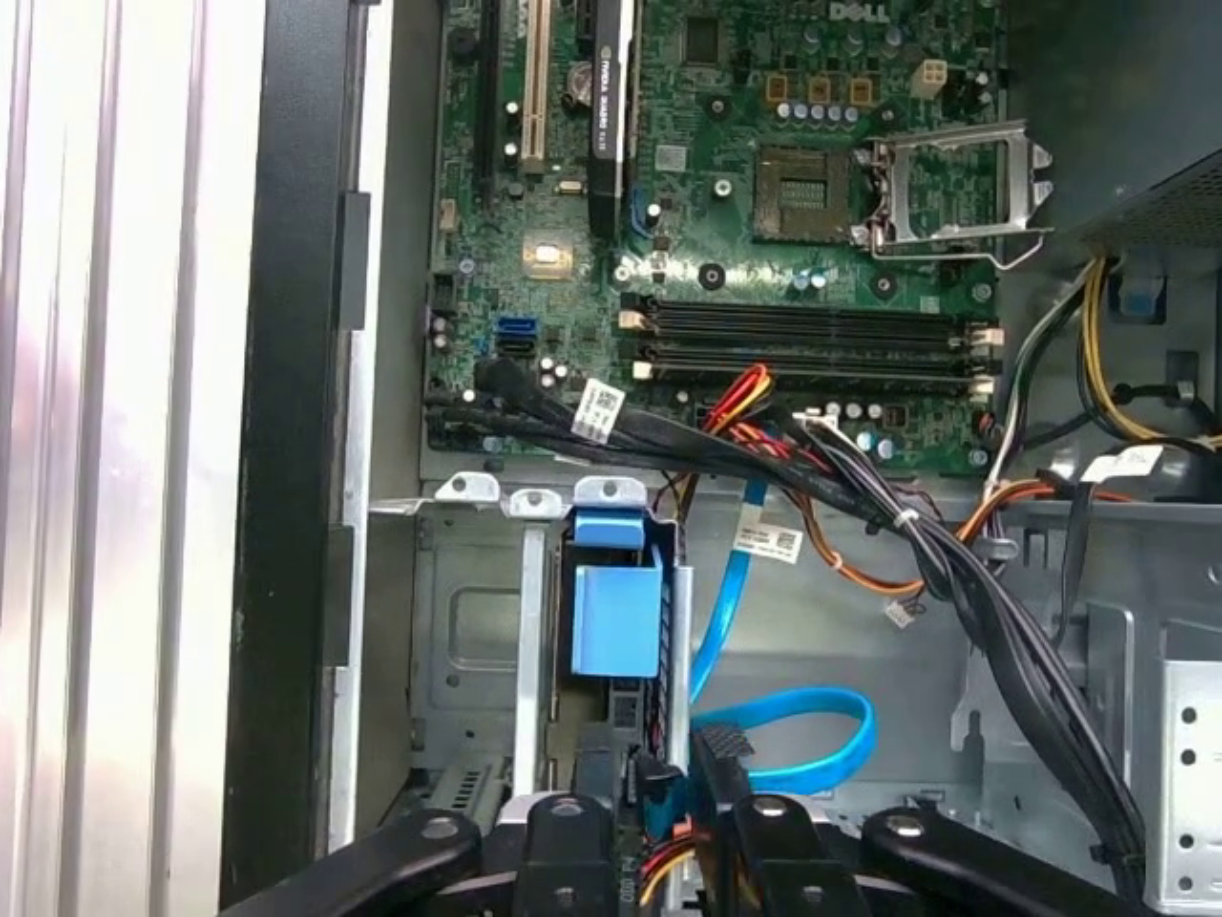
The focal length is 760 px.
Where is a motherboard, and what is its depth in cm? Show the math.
Location: (694, 191)
Endpoints: (437, 207), (995, 239)
Size in pixels = √((995 - 437)² + (239 - 207)²) = 559 px
Actual size ≈ 23.8 cm
Depth = focal length × actual size / size in pixels = 760 × 23.8 / 559 = 32.4 cm
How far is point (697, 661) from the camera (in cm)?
27.8
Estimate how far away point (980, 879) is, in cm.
9.6
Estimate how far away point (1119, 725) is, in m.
0.246
